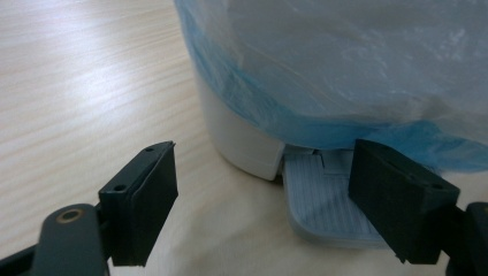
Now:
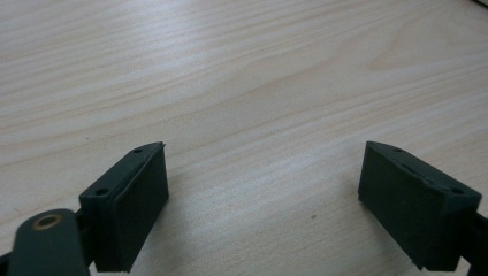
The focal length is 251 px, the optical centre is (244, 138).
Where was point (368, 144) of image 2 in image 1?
on the gripper
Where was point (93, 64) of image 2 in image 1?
out of view
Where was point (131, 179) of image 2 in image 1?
on the gripper
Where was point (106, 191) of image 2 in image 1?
on the gripper
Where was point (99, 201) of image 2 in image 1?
on the gripper
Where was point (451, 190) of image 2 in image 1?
on the gripper
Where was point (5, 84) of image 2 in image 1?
out of view
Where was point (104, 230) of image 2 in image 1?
on the gripper
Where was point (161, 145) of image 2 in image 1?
on the gripper
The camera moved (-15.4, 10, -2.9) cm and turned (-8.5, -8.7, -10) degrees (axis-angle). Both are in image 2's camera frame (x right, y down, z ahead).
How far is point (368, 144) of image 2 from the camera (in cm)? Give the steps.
Same point in image 1: it moves with the camera, so can't triangulate
Depth by eye: about 8.5 cm
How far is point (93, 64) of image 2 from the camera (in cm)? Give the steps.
Same point in image 1: out of view, so can't triangulate
Depth by eye: about 13.8 cm
